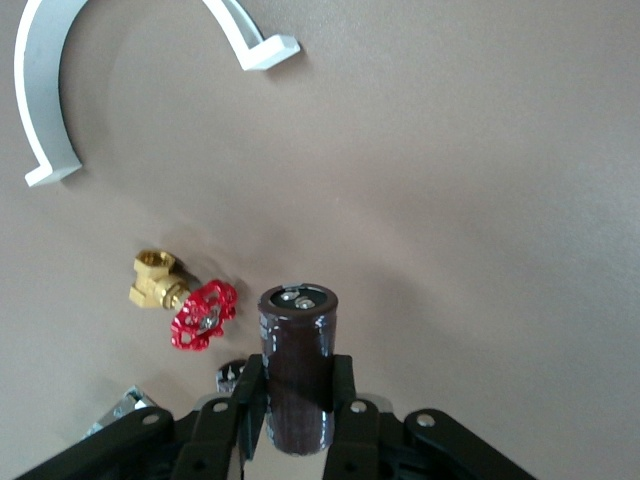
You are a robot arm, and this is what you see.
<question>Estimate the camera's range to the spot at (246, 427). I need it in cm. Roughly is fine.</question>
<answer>12 centimeters</answer>
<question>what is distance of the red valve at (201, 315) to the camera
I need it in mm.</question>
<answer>235 millimeters</answer>
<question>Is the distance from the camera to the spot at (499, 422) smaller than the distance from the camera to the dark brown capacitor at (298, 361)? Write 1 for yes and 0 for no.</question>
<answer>0</answer>
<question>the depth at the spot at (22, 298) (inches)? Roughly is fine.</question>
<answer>13 inches</answer>
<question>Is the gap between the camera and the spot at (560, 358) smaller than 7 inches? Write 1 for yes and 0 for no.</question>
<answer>0</answer>
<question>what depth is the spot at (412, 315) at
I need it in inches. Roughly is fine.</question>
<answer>10 inches</answer>
